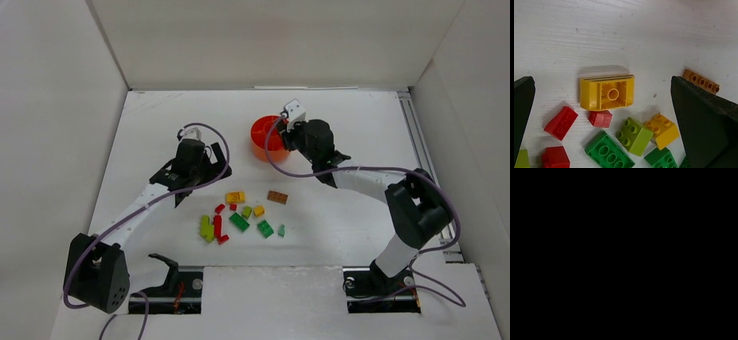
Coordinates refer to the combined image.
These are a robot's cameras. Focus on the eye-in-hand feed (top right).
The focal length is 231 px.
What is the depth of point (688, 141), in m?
0.12
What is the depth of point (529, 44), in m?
0.22
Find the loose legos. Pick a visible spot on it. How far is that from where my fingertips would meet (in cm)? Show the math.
Where the fingertips would meet: pixel (600, 81), depth ≈ 14.9 cm
Loose legos: pixel (608, 150), depth ≈ 26.8 cm
Forward = object depth - fingertip depth = 26.8 - 14.9 = 11.9 cm
Right of the fingertips ≈ 0.4 cm
Down from the fingertips ≈ 9.4 cm
Total distance = sqrt(forward^2 + right^2 + down^2) = sqrt(11.9^2 + 0.4^2 + 9.4^2) = 15.2 cm
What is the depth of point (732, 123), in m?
0.08
